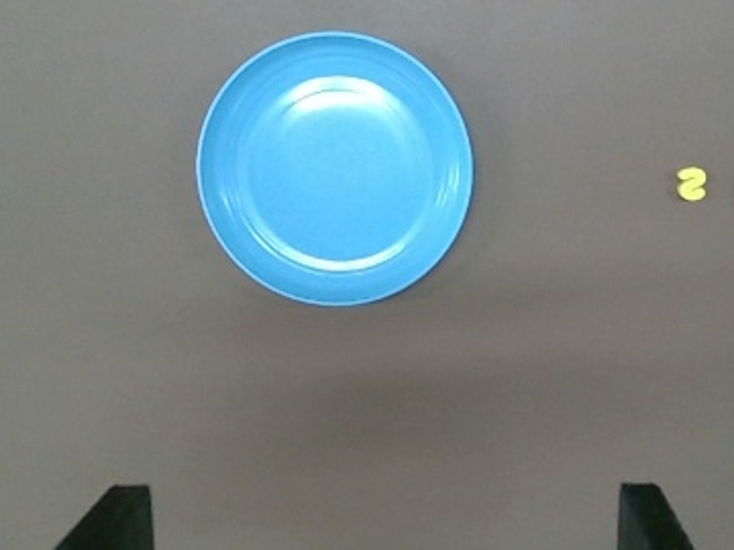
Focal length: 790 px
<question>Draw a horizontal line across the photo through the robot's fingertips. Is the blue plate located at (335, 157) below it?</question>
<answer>no</answer>
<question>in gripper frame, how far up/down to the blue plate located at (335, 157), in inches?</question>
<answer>up: 2.3 in</answer>
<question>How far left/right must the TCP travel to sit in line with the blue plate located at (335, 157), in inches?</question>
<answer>left: 2.6 in</answer>
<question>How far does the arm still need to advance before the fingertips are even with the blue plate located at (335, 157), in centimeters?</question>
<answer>42.5 cm</answer>
